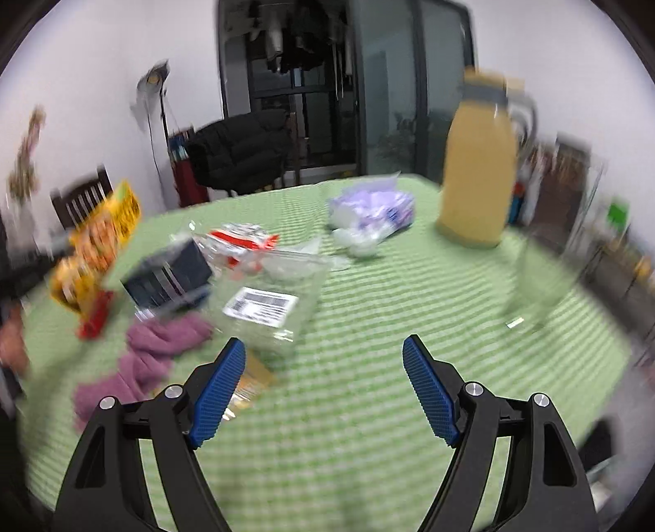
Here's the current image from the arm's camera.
Looking through the camera, point (x=472, y=312) is about 275 millimetres away.
The camera sees point (x=199, y=269) at a depth of 295 millimetres.
The 3D distance between point (x=468, y=252) and point (x=182, y=199) comes to 1793 millimetres.
For point (x=360, y=216) versus point (x=201, y=106), closer to the camera is point (x=360, y=216).
